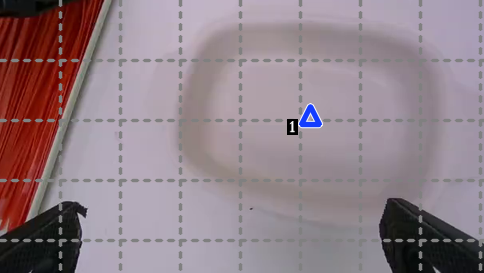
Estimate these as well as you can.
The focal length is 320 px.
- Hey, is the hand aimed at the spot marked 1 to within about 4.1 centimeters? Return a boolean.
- false
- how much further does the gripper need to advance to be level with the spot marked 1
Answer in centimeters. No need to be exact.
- ~16 centimeters
